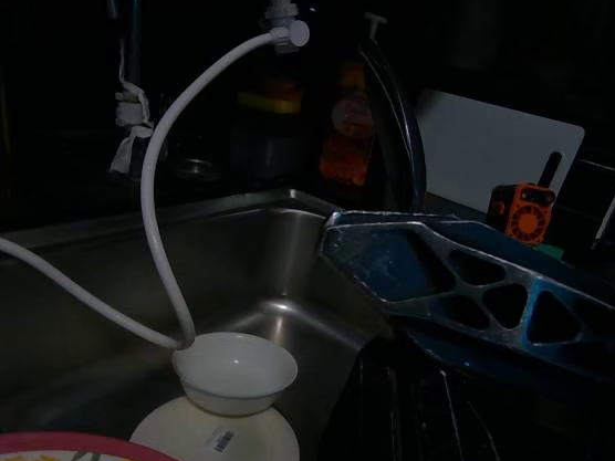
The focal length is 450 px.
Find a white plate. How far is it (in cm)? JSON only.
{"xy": [216, 442], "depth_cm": 46.2}
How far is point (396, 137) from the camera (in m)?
0.103
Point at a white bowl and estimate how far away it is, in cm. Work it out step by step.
Position in the image: (239, 372)
Edges: (178, 374), (296, 374)
Span in the image = 296 - 178 = 118 px
True span ~ 13.3 cm
Distance from the camera = focal length * true span / span in the image = 450 * 13.3 / 118 = 50.7 cm
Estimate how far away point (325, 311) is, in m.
0.674
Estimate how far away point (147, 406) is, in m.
0.490
